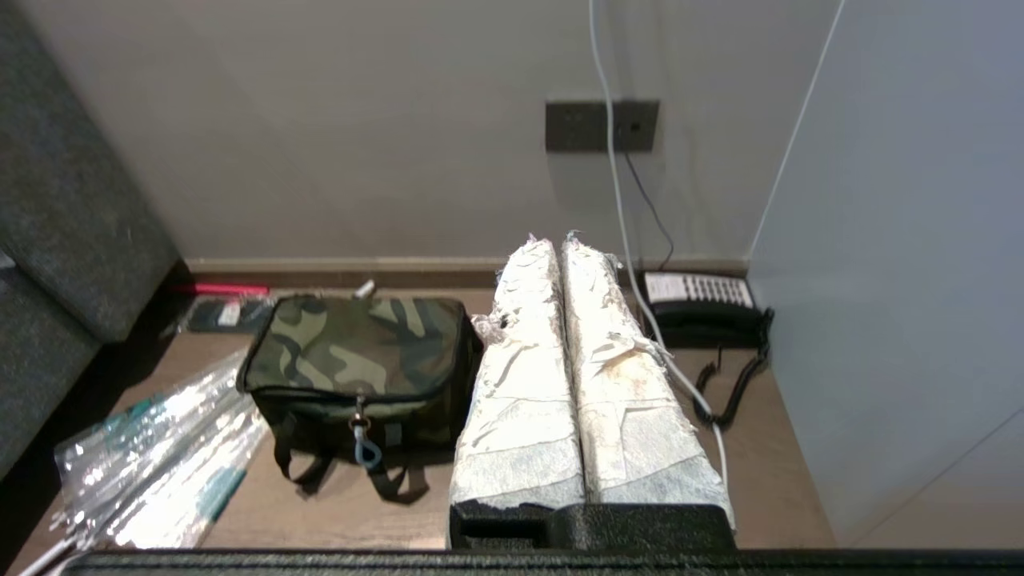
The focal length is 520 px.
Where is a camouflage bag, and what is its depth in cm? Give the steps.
Pixel: (357, 374)
Opposite edges: (358, 462), (362, 300)
Size in pixels = √((362 - 358)² + (462 - 300)²) = 162 px
True size ≈ 25.3 cm
Depth = focal length · true size / size in pixels = 520 · 25.3 / 162 = 81.2 cm
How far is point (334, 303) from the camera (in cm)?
85.2
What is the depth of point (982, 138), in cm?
47.1
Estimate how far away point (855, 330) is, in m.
0.673
